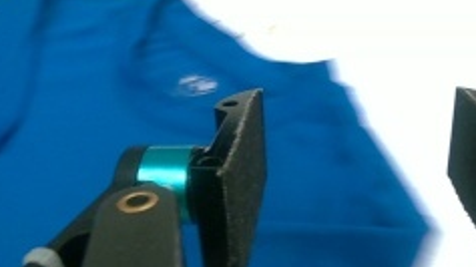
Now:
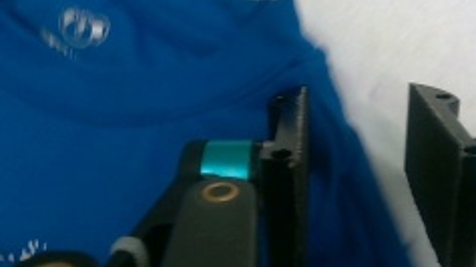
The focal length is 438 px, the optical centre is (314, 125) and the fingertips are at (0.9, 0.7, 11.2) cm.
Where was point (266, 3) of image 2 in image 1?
[309, 65]
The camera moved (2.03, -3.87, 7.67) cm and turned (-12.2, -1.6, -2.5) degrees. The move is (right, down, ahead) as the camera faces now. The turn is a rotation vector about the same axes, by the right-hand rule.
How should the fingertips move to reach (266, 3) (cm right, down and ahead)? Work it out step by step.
Same point in image 1: (309, 65)
Lens distortion: small
With the camera's turn undone = (309, 65) rotated by (12.2, 1.6, 2.5) degrees = (326, -34)
Shift in x = 326 - 266 = 60 px
Pixels from centre = 326 - 314 = 12 px
Depth = (focal length * move right - pixels from centre * move ahead) / shift = (438 * 2.03 - 12 * 7.67) / 60 = (889.14 - 92.04) / 60 = 797.1 / 60 = 13.3 cm
Right of the camera = (x - centre x) * depth / focal length = (266 - 314) * 13.3 / 438 = -1.5 cm
Down from the camera = (y - centre y) * depth / focal length = (3 - 125) * 13.3 / 438 = -3.7 cm
From the fingertips = (right, down, depth) - fingertips = (-1.5, -3.7, 13.3) - (0.9, 0.7, 11.2) = (-2.4, -4.4, 2.1) cm
If I closed now, would that point be between the fingertips? no
